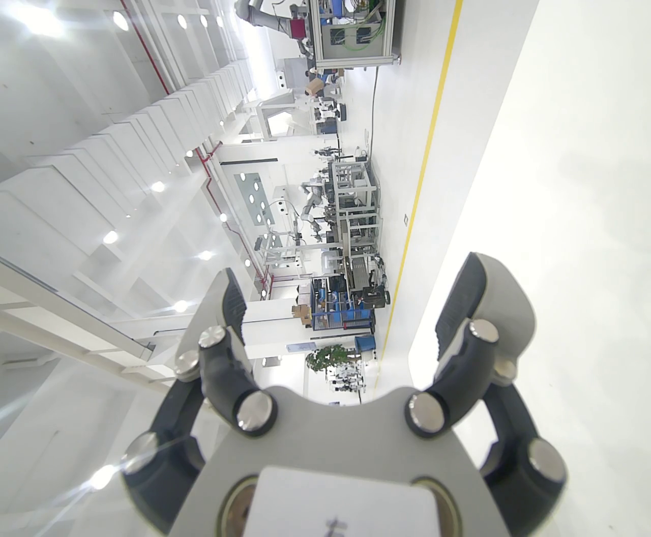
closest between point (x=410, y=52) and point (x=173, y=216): point (x=410, y=52)
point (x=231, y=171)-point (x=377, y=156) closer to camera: point (x=377, y=156)
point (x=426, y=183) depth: 7 feet
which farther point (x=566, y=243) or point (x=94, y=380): point (x=94, y=380)
